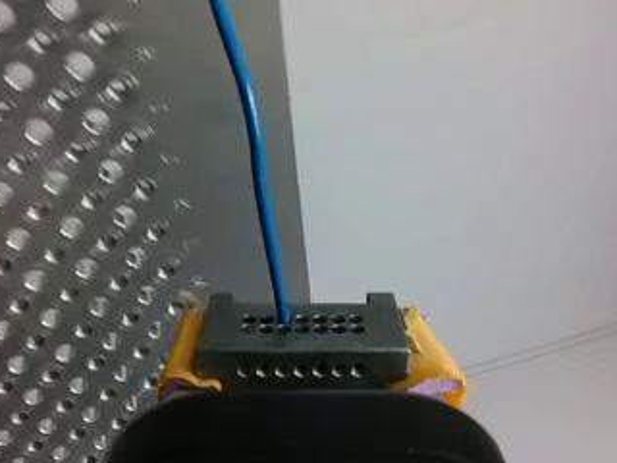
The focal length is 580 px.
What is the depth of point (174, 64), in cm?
20.6
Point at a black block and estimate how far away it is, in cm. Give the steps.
Location: (305, 336)
Edge pixels: (199, 341), (407, 341)
Apparent size = 407 - 199 = 208 px
True size: about 3.9 cm
Distance from the camera = focal length * true size / apparent size = 580 * 3.9 / 208 = 10.9 cm
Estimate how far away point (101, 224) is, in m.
0.23
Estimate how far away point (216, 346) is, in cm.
10.7
